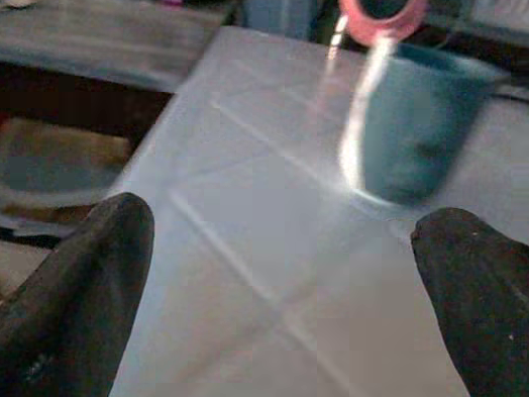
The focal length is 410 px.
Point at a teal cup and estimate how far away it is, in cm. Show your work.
Pixel: (428, 99)
Edges: (372, 94), (461, 147)
Apparent size = √((461 - 372)² + (147 - 94)²) = 104 px
Real size ≈ 6.0 cm
Depth = focal length · real size / apparent size = 410 · 6.0 / 104 = 23.7 cm
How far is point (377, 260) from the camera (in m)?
0.222
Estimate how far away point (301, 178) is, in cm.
28.0
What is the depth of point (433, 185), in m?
0.256
